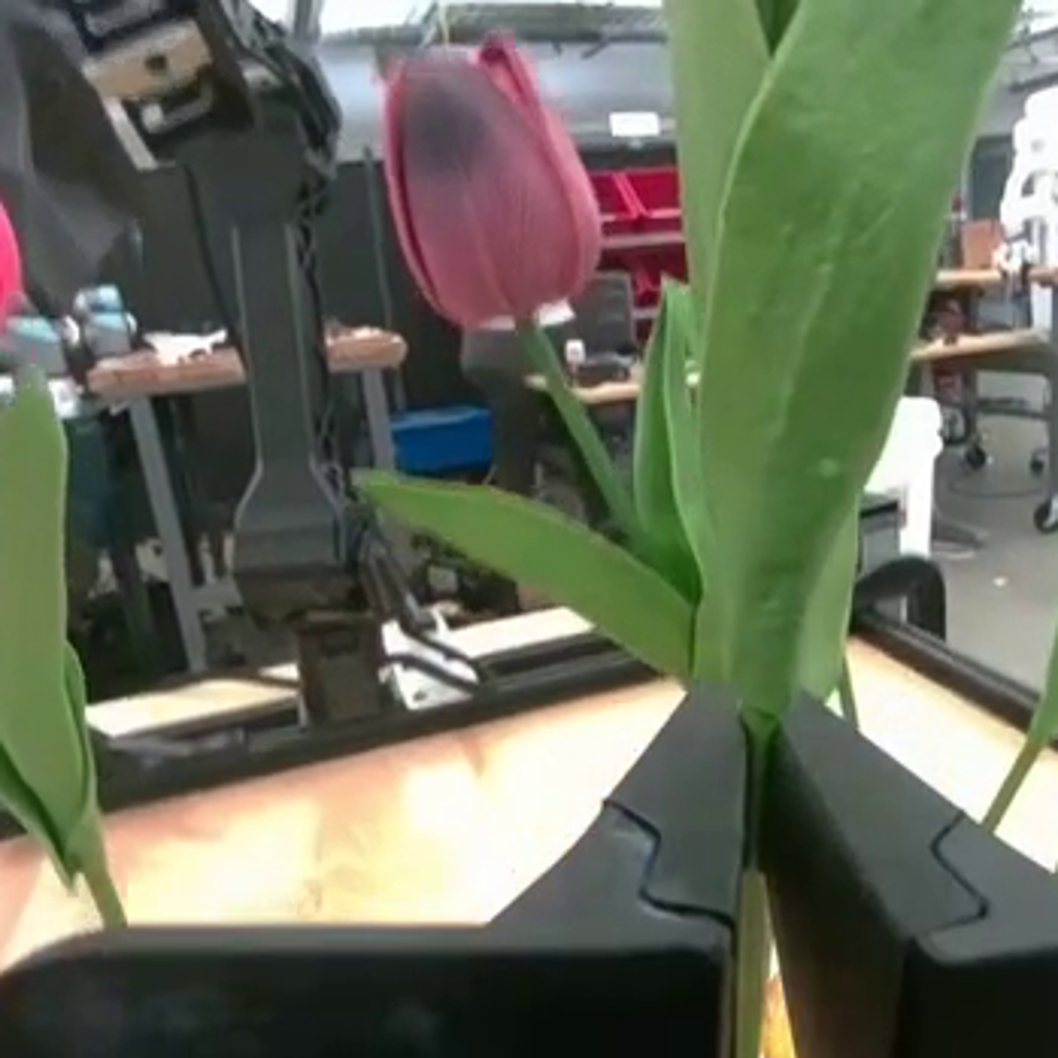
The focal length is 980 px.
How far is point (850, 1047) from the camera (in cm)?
7.1
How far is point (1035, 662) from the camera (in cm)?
258.5
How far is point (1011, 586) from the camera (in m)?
3.12
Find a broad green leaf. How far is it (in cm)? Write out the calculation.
Pixel: (510, 532)
Endpoints: (518, 581), (557, 513)
Span in the image = √((557 - 518)² + (581 - 513)²) = 78 px
True span ≈ 1.3 cm
Depth = focal length · true span / span in the image = 980 · 1.3 / 78 = 16.3 cm
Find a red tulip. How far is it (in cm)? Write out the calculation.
Pixel: (495, 213)
Endpoints: (396, 211), (574, 151)
Span in the image = √((574 - 396)² + (211 - 151)²) = 188 px
True span ≈ 3.2 cm
Depth = focal length · true span / span in the image = 980 · 3.2 / 188 = 16.7 cm
